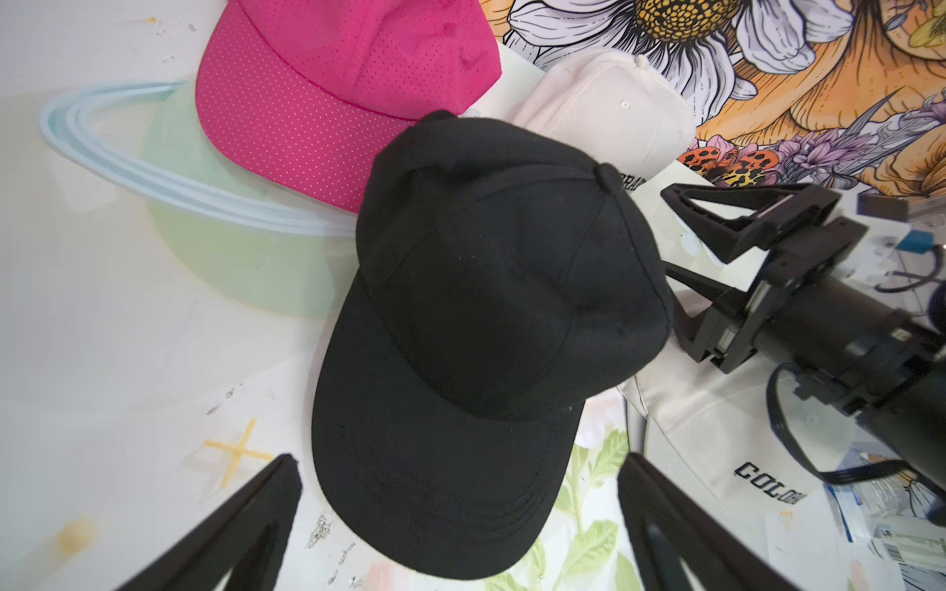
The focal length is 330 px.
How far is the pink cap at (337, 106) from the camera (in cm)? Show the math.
Physical size ≈ 19.3 cm
Edges: (196, 106), (468, 106)
Size in the image = 468 - 196 = 272 px
Depth = focal length · physical size / size in the image = 330 · 19.3 / 272 = 23.4 cm
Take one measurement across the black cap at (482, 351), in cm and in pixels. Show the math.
Physical size ≈ 15.4 cm
Edges: (339, 317), (615, 384)
Size in the image = √((615 - 339)² + (384 - 317)²) = 284 px
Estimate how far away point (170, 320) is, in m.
0.18
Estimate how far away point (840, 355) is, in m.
0.19
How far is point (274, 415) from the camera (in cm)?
18.8
